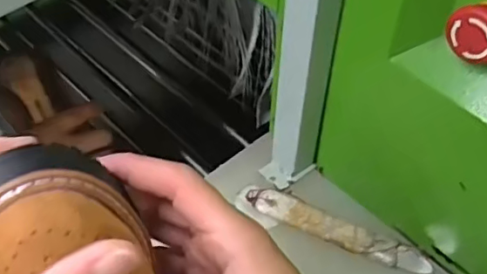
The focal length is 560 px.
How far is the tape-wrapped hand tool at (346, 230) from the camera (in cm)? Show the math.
Opposite edges: (247, 192), (433, 270)
Real size across the view ≈ 18.5 cm
Size in the image = √((433 - 247)² + (270 - 192)²) = 202 px
Depth = focal length · real size / size in the image = 560 · 18.5 / 202 = 51.3 cm
